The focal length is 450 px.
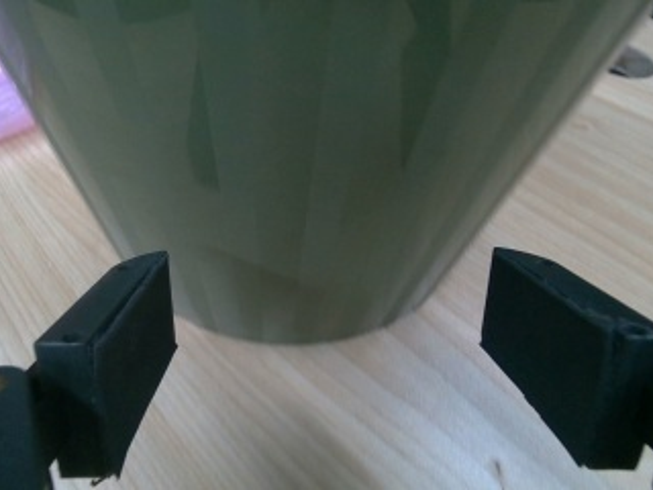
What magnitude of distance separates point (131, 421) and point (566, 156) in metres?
0.246

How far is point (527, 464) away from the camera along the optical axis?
143 mm

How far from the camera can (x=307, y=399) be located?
0.147 m

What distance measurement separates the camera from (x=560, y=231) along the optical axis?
0.208m

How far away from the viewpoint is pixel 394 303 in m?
0.152

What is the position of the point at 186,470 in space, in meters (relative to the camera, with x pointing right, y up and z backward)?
(-0.042, -0.068, -0.130)

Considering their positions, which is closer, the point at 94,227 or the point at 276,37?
the point at 276,37

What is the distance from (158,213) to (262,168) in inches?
1.17

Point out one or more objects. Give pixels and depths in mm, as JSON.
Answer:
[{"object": "bin wall", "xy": [300, 162], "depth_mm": 89}]

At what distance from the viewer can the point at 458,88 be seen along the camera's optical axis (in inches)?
3.14

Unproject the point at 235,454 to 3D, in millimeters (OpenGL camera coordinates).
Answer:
(-28, -64, -134)

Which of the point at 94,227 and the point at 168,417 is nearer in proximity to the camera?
the point at 168,417

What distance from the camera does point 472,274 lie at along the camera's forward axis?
187 mm

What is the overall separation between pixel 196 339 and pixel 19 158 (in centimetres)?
13.3

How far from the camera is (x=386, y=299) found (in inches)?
5.70

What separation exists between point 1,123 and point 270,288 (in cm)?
19.0

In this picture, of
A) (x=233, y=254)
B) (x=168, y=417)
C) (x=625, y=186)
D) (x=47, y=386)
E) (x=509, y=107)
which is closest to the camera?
(x=47, y=386)

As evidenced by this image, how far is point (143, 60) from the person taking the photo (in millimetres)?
74
